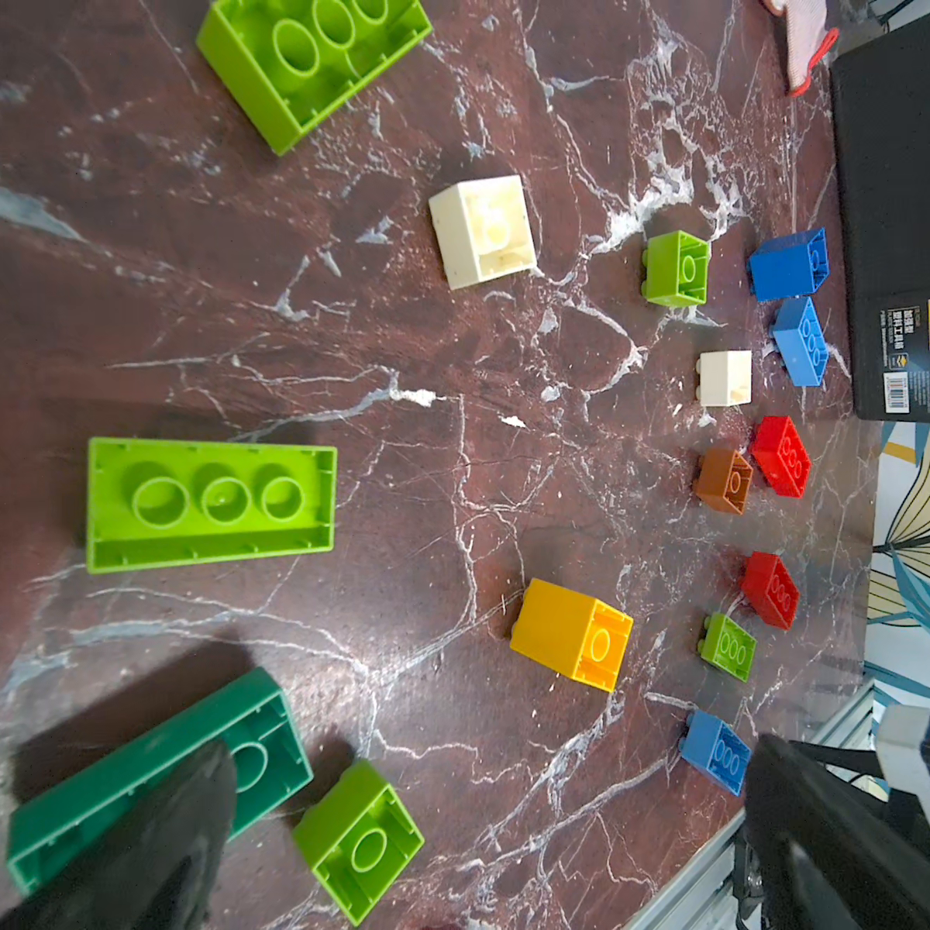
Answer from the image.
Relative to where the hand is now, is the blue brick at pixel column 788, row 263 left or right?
Going by the photo, right.
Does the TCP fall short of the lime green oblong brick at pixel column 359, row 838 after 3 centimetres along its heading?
Yes
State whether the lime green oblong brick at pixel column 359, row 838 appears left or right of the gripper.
Going by the photo, left.
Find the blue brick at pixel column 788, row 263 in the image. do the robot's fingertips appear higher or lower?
In the image, the robot's fingertips appear lower than the blue brick at pixel column 788, row 263.
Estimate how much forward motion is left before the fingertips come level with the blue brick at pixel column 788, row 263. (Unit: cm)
Roughly 31.7 centimetres.
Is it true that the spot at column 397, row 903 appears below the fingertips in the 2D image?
Yes.
